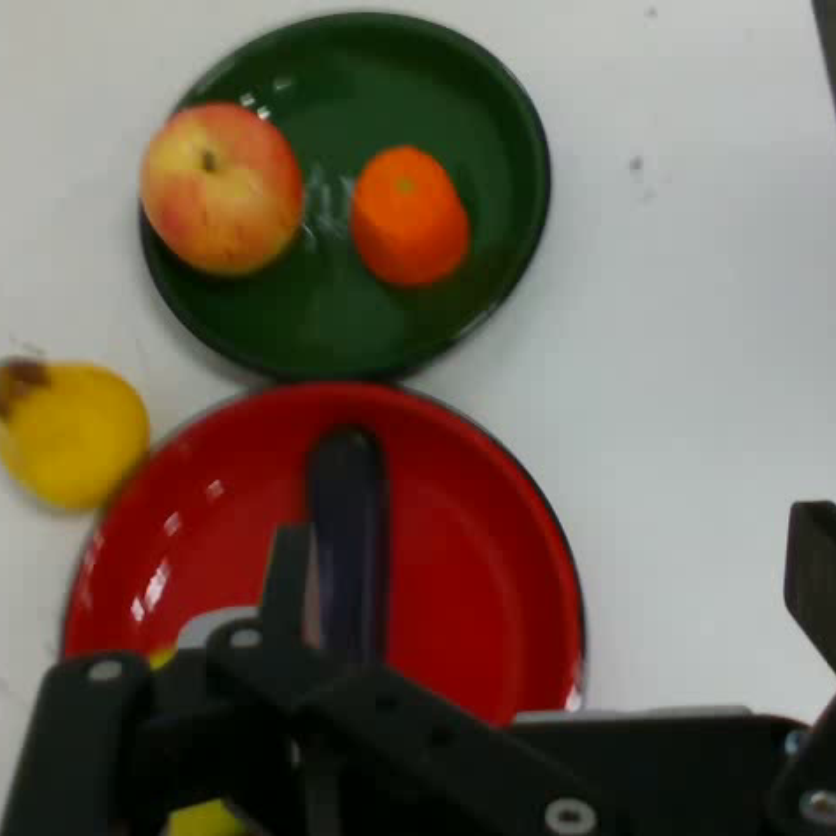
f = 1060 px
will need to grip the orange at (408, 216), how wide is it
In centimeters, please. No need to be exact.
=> Approx. 6 cm.
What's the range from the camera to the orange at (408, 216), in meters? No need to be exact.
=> Approx. 0.53 m.
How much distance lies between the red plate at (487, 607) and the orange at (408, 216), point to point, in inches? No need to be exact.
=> Approx. 8 in.
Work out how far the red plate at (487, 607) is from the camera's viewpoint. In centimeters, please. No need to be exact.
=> Approx. 51 cm.
